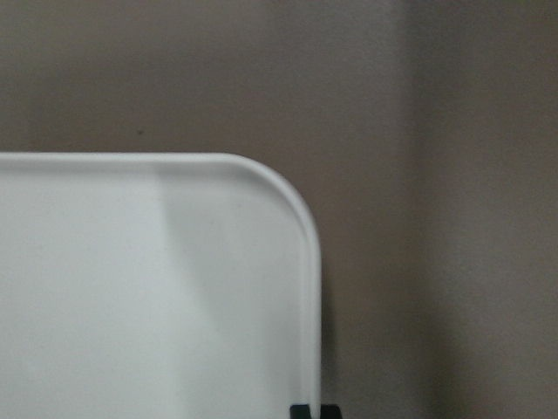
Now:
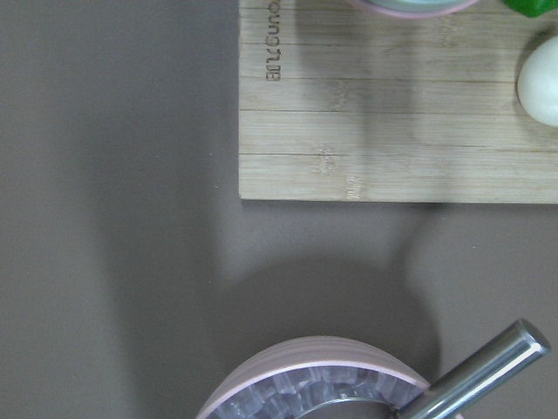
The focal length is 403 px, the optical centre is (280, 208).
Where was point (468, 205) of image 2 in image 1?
out of view
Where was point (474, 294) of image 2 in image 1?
out of view
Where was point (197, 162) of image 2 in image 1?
out of view
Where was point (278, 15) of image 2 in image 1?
out of view
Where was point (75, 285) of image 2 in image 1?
out of view
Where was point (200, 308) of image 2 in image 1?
out of view
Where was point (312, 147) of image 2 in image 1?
out of view
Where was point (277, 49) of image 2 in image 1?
out of view
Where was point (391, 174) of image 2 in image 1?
out of view
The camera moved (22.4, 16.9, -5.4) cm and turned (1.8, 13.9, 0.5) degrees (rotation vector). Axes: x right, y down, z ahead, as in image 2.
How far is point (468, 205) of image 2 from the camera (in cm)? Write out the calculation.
Match in image 1: out of view, so can't triangulate
Depth ≈ 31.3 cm
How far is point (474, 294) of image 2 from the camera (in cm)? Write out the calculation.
Match in image 1: out of view, so can't triangulate
Depth ≈ 32.6 cm
